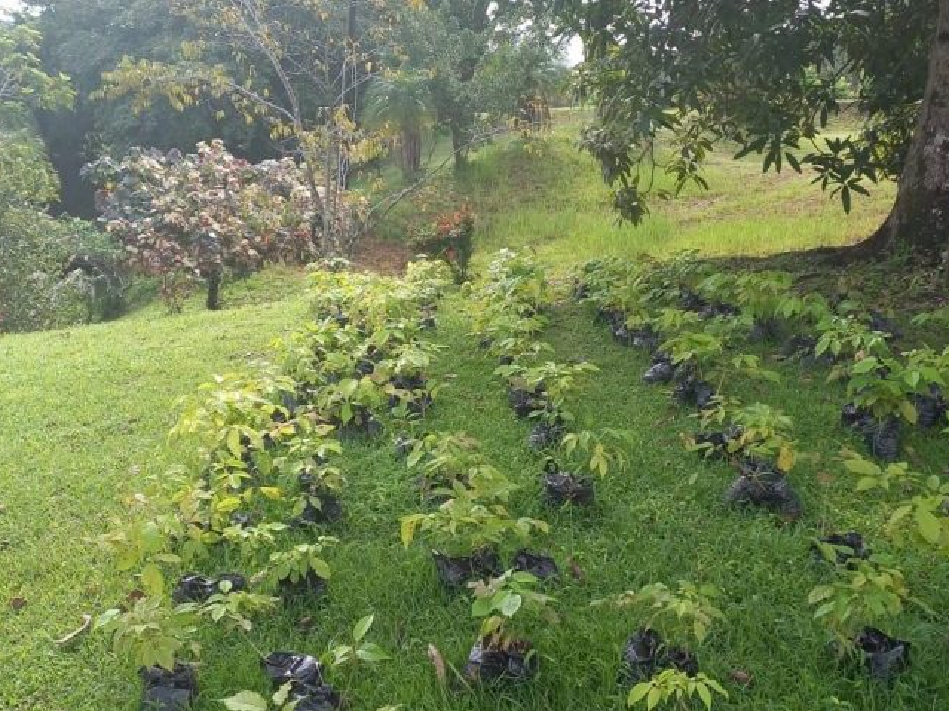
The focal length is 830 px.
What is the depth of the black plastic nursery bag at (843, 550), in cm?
258.0
